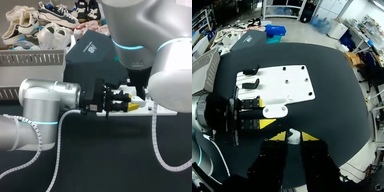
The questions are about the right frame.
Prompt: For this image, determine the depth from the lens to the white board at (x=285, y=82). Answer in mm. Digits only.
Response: 317

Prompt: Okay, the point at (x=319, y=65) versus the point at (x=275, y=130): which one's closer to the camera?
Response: point at (x=275, y=130)

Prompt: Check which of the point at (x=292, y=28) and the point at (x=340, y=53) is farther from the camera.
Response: point at (x=292, y=28)

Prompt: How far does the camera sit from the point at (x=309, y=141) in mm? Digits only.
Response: 92

